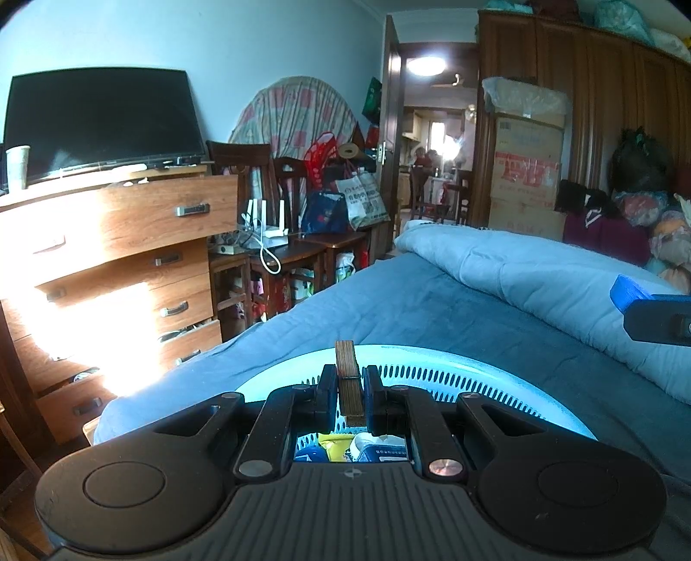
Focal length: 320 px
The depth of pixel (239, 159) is 152 cm.
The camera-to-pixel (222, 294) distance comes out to 143 cm.
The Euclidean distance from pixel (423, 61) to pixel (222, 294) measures 288 cm.
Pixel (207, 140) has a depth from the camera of 132 cm.
